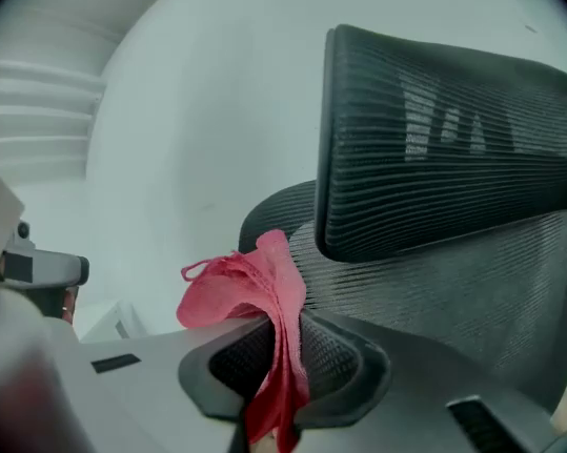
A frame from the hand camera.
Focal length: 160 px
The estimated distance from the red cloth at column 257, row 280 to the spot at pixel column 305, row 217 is 7.8 cm.
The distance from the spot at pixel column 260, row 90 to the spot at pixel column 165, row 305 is 54.9 cm.
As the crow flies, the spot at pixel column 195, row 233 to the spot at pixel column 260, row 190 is 17.4 cm.
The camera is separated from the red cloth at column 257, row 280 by 10.3 cm.
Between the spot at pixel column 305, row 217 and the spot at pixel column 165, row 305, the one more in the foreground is the spot at pixel column 305, row 217.
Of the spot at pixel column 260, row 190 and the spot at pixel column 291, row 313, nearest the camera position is the spot at pixel column 291, row 313.
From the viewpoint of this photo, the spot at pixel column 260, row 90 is 22.4 cm away.
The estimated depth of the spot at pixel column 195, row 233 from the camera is 30.8 cm.
